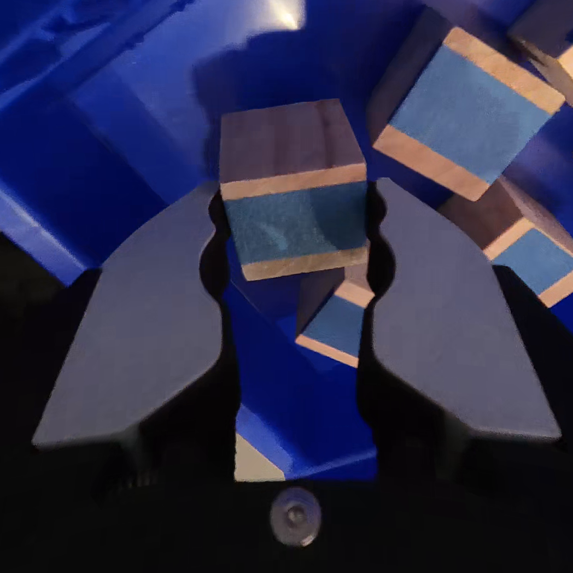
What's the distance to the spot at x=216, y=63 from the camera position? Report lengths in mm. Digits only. 146
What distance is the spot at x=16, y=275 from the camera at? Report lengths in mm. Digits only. 198
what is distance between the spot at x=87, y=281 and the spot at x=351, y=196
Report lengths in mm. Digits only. 67
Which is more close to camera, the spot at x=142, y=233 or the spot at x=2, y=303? spot at x=142, y=233
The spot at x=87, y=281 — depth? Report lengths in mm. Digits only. 93
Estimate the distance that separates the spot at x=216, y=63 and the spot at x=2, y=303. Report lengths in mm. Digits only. 149
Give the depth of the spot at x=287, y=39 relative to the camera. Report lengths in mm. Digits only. 138
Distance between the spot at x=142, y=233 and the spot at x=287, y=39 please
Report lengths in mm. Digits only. 86
